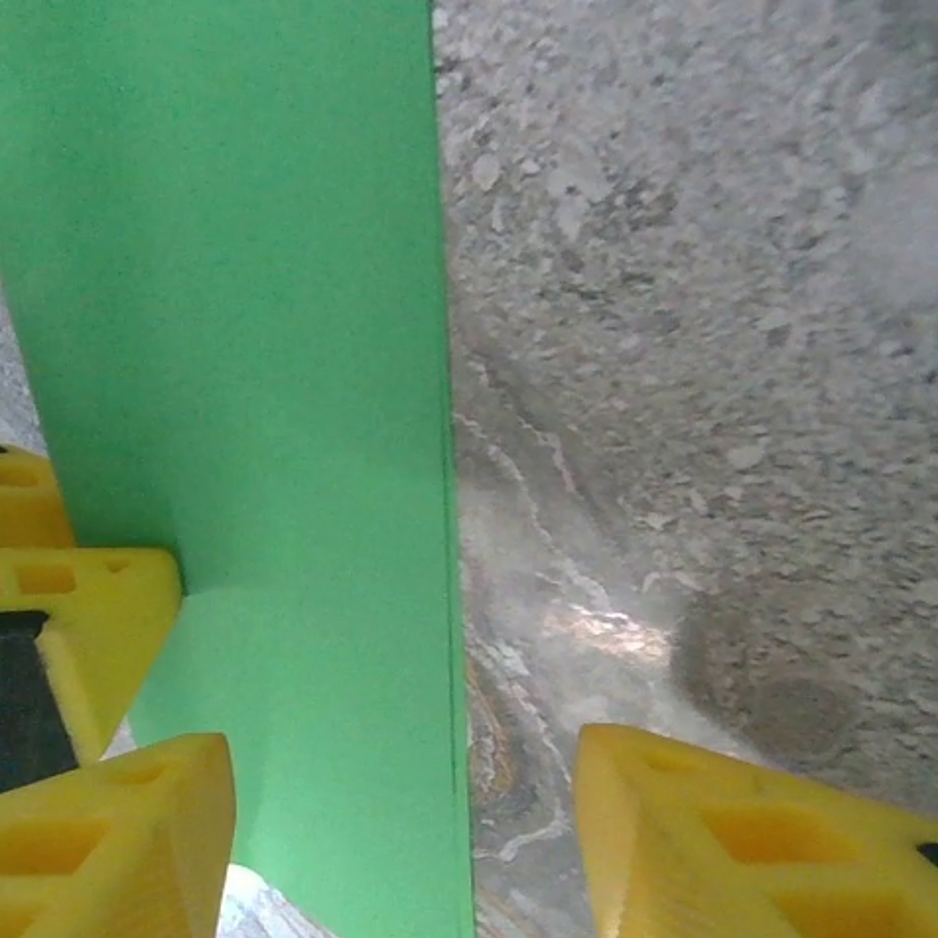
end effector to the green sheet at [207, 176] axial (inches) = 2.4
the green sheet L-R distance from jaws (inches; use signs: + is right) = -1.2
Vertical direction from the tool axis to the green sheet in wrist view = up
